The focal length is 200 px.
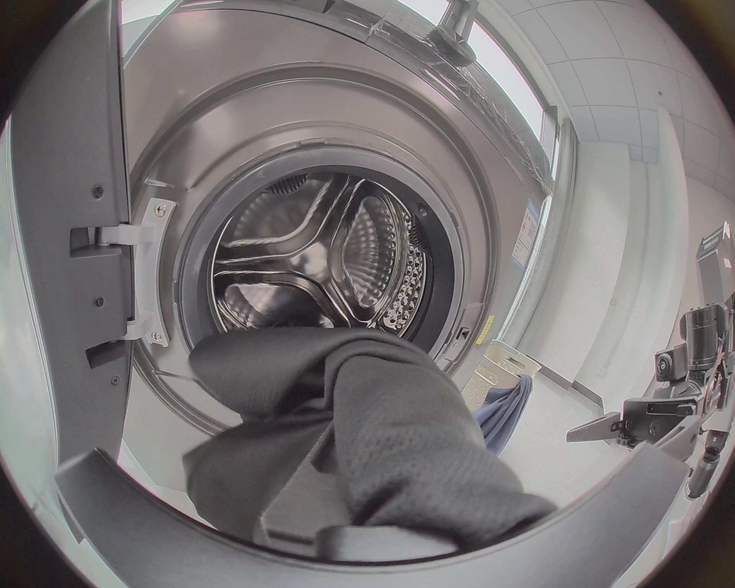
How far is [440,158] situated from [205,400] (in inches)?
14.49

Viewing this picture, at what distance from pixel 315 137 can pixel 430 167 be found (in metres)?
0.118

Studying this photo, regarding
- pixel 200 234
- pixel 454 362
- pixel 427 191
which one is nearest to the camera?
pixel 200 234

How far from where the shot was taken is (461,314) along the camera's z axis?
0.269 metres

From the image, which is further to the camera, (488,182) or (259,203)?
(259,203)

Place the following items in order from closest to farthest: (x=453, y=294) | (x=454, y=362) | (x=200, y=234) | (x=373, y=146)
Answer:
1. (x=200, y=234)
2. (x=373, y=146)
3. (x=453, y=294)
4. (x=454, y=362)

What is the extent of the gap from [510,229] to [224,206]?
0.344 m

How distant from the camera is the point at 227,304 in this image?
0.398 m

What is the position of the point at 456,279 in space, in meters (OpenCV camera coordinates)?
(0.113, -0.018, 0.238)

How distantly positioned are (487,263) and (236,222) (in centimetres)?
47.2

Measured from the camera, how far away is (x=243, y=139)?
11.2cm

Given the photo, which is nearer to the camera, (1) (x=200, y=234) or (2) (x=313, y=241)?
(1) (x=200, y=234)

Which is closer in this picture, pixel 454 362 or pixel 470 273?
pixel 470 273

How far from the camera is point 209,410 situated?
0.564 feet

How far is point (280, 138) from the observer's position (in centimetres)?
12.2

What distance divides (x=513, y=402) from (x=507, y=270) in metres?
0.448

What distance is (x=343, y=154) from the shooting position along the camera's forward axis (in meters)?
0.141

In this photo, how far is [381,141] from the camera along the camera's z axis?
0.152 meters

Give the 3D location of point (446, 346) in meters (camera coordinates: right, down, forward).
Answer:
(0.116, 0.077, 0.274)

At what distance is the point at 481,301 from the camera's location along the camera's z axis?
0.282 metres

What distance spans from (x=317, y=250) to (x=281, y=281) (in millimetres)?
109

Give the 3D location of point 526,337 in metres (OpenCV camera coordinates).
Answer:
(1.639, 0.449, 1.671)

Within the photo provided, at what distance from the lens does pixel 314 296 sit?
0.470m
